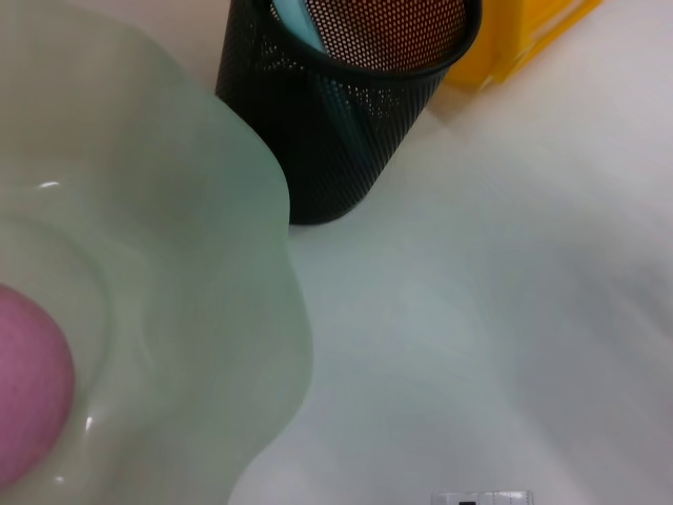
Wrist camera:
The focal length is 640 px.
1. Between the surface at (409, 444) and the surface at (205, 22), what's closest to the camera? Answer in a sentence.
Of the surface at (205, 22) and the surface at (409, 444), the one nearer the lens is the surface at (409, 444).
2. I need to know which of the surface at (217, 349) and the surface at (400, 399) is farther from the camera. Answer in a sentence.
Comparing the surface at (400, 399) and the surface at (217, 349), the more distant object is the surface at (400, 399).
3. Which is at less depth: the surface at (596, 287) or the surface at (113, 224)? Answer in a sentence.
In the depth comparison of the surface at (596, 287) and the surface at (113, 224), the closer one is the surface at (113, 224).
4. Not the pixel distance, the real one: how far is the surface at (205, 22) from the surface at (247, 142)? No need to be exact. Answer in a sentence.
The 3D distance between the surface at (205, 22) and the surface at (247, 142) comes to 119 mm.
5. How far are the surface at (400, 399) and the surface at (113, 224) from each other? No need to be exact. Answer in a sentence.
A straight line from the surface at (400, 399) to the surface at (113, 224) would be 136 mm long.
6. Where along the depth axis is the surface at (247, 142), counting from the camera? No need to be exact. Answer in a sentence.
In this image, the depth of the surface at (247, 142) is roughly 228 mm.
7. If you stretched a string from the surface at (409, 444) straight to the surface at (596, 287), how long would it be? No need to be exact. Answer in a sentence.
The estimated distance from the surface at (596, 287) to the surface at (409, 444) is 129 mm.
